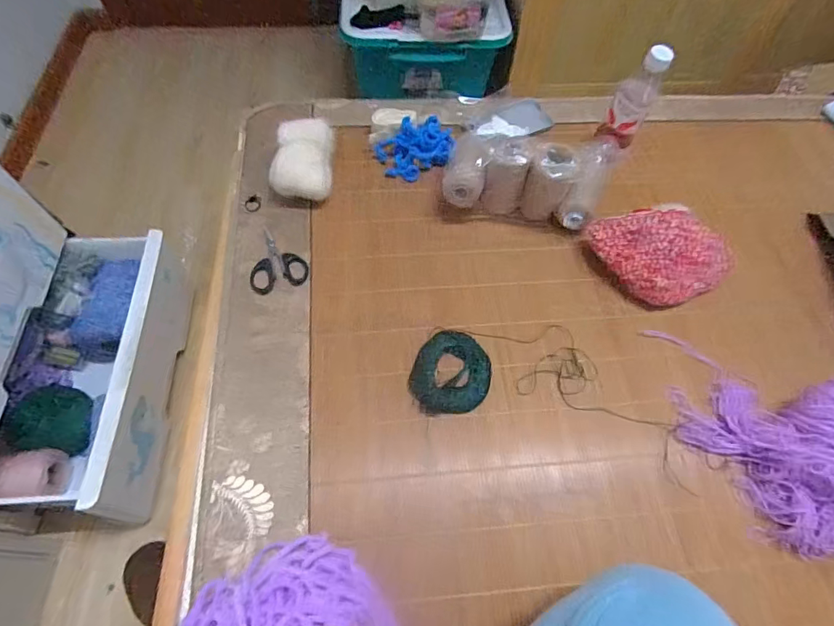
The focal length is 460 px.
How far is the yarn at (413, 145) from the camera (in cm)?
72.3
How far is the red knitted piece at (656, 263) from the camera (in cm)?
61.5
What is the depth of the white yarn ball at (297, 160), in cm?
67.1
